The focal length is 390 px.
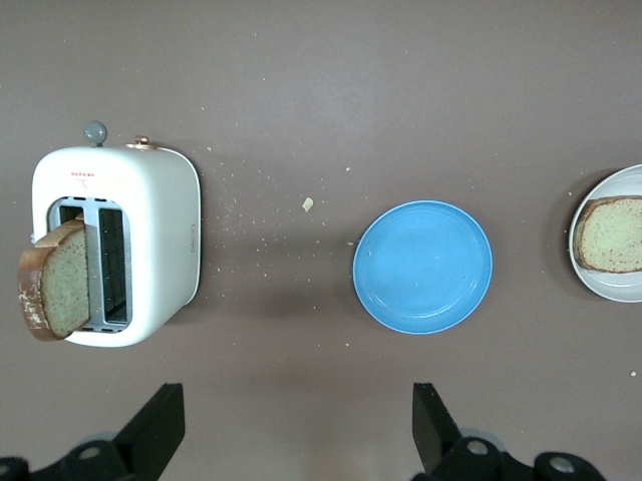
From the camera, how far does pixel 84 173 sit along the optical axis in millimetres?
392

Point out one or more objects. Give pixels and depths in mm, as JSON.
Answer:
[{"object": "toaster", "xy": [150, 241], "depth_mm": 414}]

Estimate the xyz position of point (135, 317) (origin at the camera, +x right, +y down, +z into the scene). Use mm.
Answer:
(-207, 80, 425)

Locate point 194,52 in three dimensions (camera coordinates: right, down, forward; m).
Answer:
(-0.174, -0.258, 0.516)

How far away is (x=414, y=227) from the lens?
556 mm

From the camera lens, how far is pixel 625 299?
21.97 inches

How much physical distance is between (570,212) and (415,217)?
0.224 metres

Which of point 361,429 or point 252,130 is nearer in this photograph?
point 252,130

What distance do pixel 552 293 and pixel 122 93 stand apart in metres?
0.682

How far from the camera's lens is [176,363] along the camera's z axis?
61.6 centimetres

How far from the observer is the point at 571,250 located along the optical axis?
0.544m

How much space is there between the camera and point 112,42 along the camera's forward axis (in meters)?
0.515

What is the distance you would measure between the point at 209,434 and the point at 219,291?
254mm

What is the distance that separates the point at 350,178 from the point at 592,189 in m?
0.330

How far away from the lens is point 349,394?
0.623m

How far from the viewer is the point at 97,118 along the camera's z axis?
536 mm

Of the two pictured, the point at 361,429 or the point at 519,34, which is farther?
the point at 361,429

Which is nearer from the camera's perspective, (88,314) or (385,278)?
(88,314)
